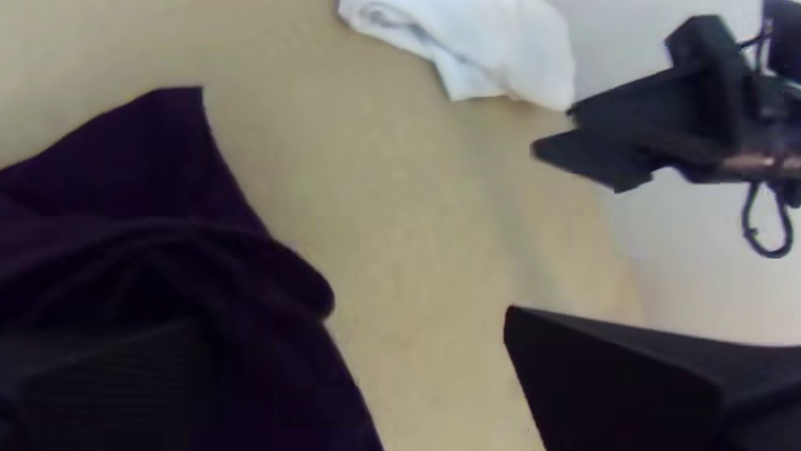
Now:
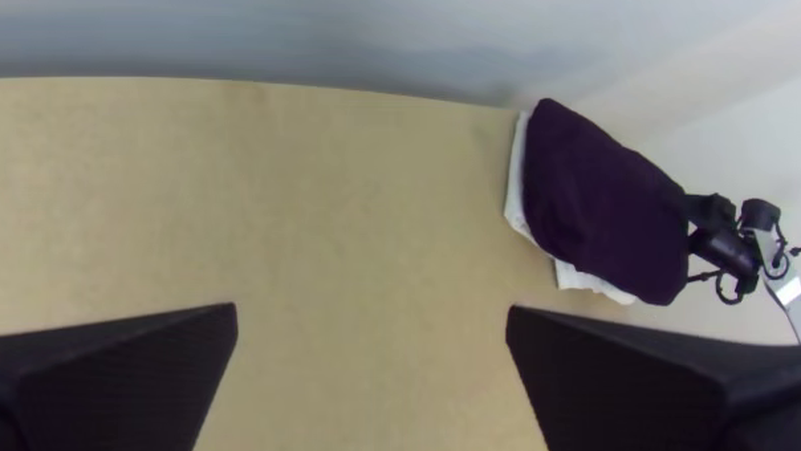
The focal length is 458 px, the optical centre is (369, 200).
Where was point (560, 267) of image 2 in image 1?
[441, 66]
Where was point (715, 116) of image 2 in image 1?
out of view
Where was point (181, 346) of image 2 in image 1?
on the gripper
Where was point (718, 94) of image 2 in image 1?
out of view
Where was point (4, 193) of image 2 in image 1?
out of view
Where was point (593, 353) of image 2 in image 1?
on the gripper
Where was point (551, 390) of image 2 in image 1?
on the gripper
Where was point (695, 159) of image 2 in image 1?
out of view
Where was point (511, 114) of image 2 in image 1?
out of view
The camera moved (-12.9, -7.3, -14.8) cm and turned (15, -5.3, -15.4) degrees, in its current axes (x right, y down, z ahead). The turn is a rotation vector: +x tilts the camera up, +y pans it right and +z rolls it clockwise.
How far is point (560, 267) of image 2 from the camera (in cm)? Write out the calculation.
In image 1: (441, 66)
Lens distortion: too large to triangulate
Estimated depth ≈ 57.7 cm
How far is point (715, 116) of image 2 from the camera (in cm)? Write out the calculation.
In image 1: out of view, so can't triangulate
Estimated depth ≈ 146.3 cm
